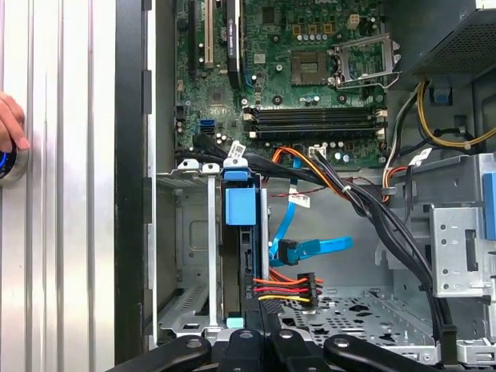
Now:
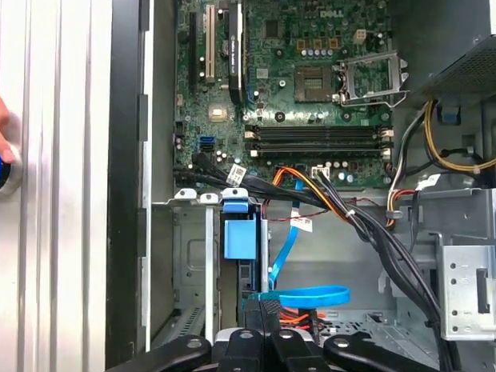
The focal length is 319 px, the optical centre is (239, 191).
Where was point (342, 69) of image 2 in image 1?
[336, 53]
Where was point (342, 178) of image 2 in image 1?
[338, 158]
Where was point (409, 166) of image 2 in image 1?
[403, 146]
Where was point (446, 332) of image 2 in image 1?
[437, 290]
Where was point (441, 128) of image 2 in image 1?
[433, 108]
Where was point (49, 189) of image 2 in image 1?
[53, 175]
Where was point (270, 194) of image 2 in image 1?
[269, 172]
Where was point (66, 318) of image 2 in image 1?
[72, 300]
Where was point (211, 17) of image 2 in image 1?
[209, 4]
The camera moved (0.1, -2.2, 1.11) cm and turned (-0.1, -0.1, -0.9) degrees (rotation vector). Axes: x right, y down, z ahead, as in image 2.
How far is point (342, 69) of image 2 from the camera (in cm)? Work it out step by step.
Same point in image 1: (336, 53)
Lens distortion: small
Corrected for the turn = (336, 53) rotated by (0.1, 0.1, 0.9) degrees = (339, 54)
Disparity in y = 54 - 69 = -15 px
Pixels from centre = 54 - 191 = -137 px
Depth = (focal length * move down - pixels from centre * move ahead) / disparity = (319 * (-2.2) - (-137) * 1.11) / (-15) = (-701.8 - (-152.07)) / (-15) = -549.73 / (-15) = 36.6 cm
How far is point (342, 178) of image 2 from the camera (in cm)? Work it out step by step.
Same point in image 1: (338, 158)
Lens distortion: small
Corrected for the turn = (338, 158) rotated by (0.1, 0.1, 0.9) degrees = (339, 159)
Disparity in y = 159 - 178 = -19 px
Pixels from centre = 159 - 191 = -32 px
Depth = (focal length * move down - pixels from centre * move ahead) / disparity = (319 * (-2.2) - (-32) * 1.11) / (-19) = (-701.8 - (-35.52)) / (-19) = -666.28 / (-19) = 35.1 cm
